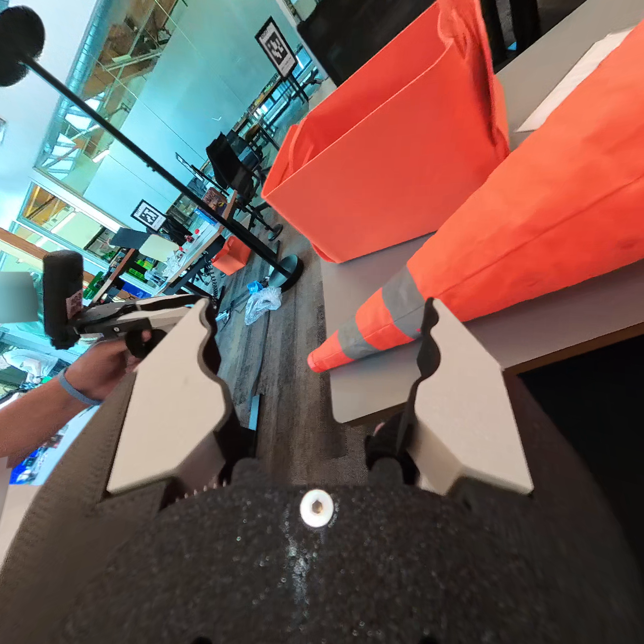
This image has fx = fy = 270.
In the actual world, the sleeve at (x=369, y=331) is how far from the black pole stand at (x=285, y=271)? (in m) Use a full sentence.
Answer: The estimated distance from the black pole stand at (x=285, y=271) to the sleeve at (x=369, y=331) is 1.99 meters.
Range to the black pole stand at (x=285, y=271)? (in m) Use a full sentence.
Answer: The camera is separated from the black pole stand at (x=285, y=271) by 2.35 meters.
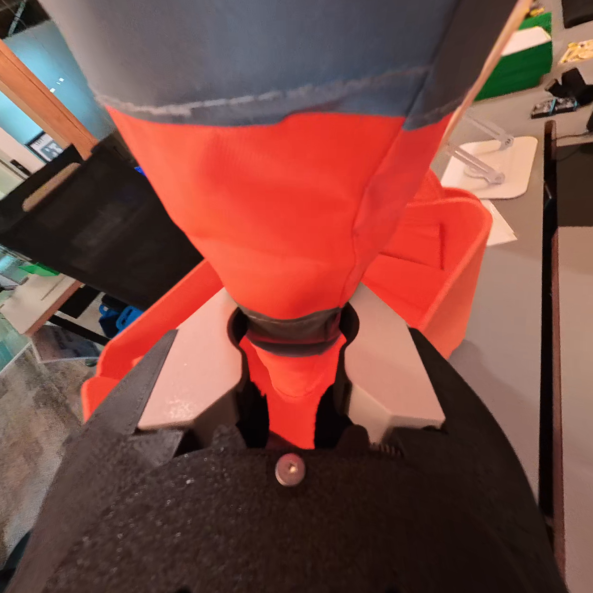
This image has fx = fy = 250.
In the actual world, the grey table at (x=507, y=321) is how far from the orange plastic bin at (x=455, y=282)? (in m) Use a full sentence.
Answer: The estimated distance from the orange plastic bin at (x=455, y=282) to the grey table at (x=507, y=321) is 0.30 meters.
Range to the grey table at (x=507, y=321)? (in m) Use a full sentence.
Answer: The camera is separated from the grey table at (x=507, y=321) by 0.40 meters.
